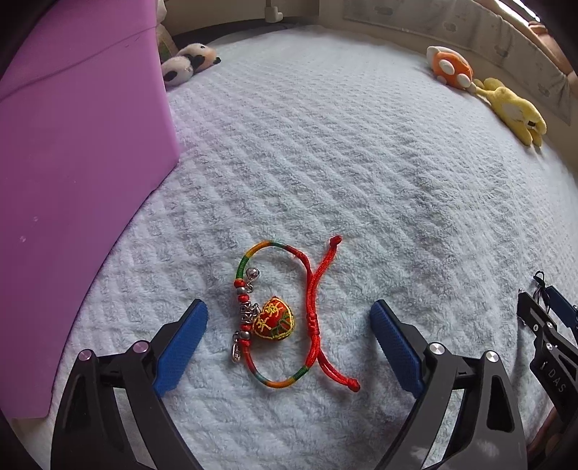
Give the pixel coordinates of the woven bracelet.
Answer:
(285, 317)

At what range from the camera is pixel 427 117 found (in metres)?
0.202

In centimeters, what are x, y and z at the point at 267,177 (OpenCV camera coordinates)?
(-1.5, -4.4, 14.8)

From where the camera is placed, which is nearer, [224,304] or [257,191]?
[224,304]

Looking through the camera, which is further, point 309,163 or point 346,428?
point 309,163

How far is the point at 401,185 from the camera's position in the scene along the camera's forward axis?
143 mm

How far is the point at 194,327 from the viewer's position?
91 millimetres

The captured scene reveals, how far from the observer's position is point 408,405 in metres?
0.077

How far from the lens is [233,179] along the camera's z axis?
0.149 meters

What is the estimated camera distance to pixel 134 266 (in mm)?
119

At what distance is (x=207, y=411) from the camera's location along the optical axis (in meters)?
0.082

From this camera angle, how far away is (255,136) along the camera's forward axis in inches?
6.81

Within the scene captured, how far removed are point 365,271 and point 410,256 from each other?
0.102ft

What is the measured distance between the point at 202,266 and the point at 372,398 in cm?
11.5

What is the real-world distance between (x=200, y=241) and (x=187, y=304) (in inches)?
1.54

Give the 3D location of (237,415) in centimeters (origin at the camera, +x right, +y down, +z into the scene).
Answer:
(-2.5, 8.4, 8.1)

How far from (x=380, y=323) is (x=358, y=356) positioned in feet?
0.065

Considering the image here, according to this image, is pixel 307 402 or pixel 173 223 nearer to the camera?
pixel 307 402
